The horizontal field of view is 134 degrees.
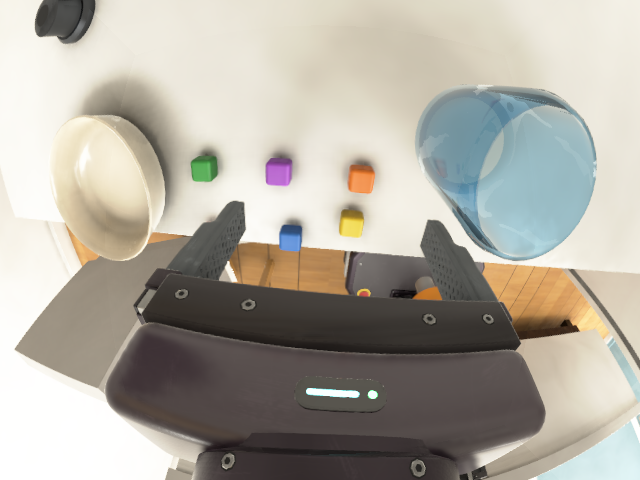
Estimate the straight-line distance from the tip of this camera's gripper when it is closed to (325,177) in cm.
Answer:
5.5

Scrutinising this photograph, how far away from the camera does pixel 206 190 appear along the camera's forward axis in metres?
0.213

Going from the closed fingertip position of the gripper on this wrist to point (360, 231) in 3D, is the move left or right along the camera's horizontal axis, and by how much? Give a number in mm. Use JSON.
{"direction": "right", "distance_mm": 22}

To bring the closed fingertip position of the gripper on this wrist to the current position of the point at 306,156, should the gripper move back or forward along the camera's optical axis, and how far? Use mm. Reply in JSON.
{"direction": "forward", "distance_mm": 32}

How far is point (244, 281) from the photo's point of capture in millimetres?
1293

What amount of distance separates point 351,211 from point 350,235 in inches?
0.74

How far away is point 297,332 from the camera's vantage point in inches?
2.55

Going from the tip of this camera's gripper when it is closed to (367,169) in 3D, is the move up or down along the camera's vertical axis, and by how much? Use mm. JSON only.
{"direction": "up", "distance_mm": 40}

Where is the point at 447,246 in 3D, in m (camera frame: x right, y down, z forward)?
(0.066, 0.003, 0.131)

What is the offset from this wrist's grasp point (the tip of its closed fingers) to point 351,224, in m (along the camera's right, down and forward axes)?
(0.014, -0.002, 0.042)

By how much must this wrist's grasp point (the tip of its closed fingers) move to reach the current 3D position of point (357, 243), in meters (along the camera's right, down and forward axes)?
(0.023, 0.013, 0.070)

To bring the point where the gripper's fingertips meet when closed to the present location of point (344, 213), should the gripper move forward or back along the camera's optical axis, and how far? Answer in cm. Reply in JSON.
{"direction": "forward", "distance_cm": 4.5}

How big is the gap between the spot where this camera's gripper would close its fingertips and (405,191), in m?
0.077

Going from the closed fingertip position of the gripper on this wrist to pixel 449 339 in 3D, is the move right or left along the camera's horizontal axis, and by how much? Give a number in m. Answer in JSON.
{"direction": "right", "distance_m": 0.025}

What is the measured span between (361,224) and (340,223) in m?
0.016

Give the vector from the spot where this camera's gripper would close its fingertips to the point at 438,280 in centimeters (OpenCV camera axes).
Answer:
(5.3, 3.1, -3.1)

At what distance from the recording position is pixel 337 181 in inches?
8.05

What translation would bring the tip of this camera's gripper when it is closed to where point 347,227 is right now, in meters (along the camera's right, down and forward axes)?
(0.012, 0.000, 0.044)

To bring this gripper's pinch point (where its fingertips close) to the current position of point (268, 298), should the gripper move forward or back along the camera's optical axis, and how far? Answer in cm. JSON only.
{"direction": "back", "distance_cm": 8.9}

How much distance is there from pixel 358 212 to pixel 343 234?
0.021m
